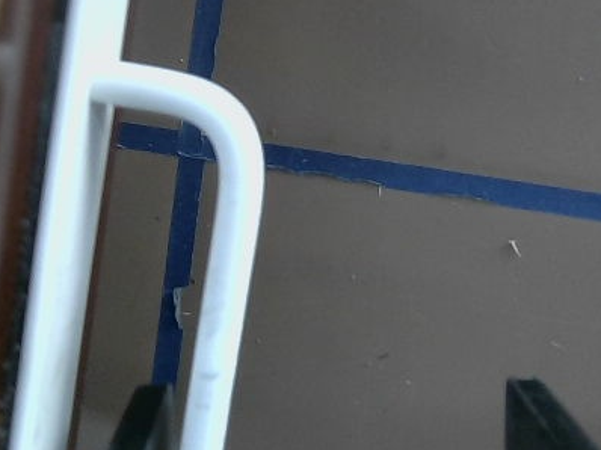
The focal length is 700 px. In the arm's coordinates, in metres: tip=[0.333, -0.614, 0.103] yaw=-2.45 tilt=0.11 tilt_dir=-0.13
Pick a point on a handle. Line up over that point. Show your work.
Handle: at (100, 83)
Going straight down, the gripper lands at: (338, 299)
Gap right in the image ~ -0.036 m
Gap up in the image ~ 0.071 m
Image right, in the arm's axes = (cos(yaw), sin(yaw)) = (cos(-2.45), sin(-2.45)) = (-0.770, -0.638)
Image up, in the arm's axes = (-sin(yaw), cos(yaw)) = (0.638, -0.770)
Move = gap right * image right + gap up * image up = -0.036 * (-0.770, -0.638) + 0.071 * (0.638, -0.770) = (0.073, -0.032) m
Goal = tip + move = (0.333, -0.614) + (0.073, -0.032) = (0.406, -0.646) m
Length of the move = sqrt(0.073**2 + (-0.032)**2) = 0.080 m
Lined up before the move (within 0.02 m)? 0.080 >= 0.02, so no
